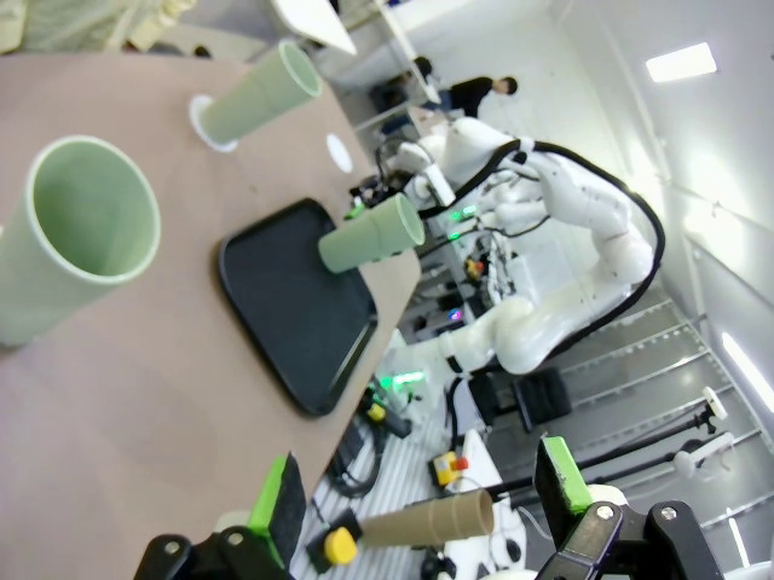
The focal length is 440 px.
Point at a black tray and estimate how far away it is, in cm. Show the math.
Pixel: (307, 317)
Edges: (260, 222), (345, 384)
Size in the image = √((345 - 260)² + (384 - 222)²) = 183 px
Actual size ≈ 26.2 cm
Depth = focal length · actual size / size in the image = 440 · 26.2 / 183 = 63.0 cm
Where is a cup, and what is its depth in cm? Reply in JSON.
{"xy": [81, 235], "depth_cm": 24.3}
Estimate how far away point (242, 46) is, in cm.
260.0
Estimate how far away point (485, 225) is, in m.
2.476
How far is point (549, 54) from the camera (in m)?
4.088
